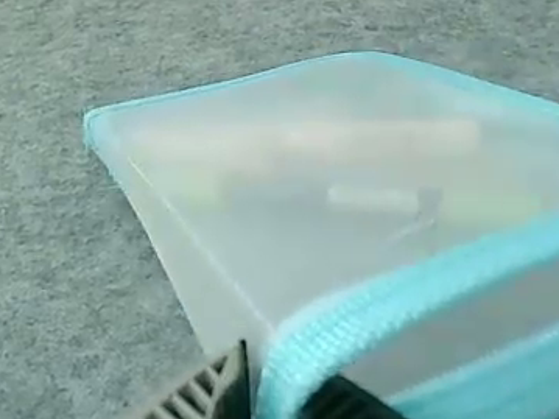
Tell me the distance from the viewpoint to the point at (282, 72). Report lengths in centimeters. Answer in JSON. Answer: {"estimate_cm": 26}
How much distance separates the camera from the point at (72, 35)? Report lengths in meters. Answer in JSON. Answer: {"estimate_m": 0.31}
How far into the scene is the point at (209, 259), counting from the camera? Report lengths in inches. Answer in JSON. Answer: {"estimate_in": 7}
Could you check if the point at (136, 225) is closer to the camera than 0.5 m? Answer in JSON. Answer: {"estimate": true}
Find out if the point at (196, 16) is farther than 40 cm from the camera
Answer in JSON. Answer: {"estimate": false}
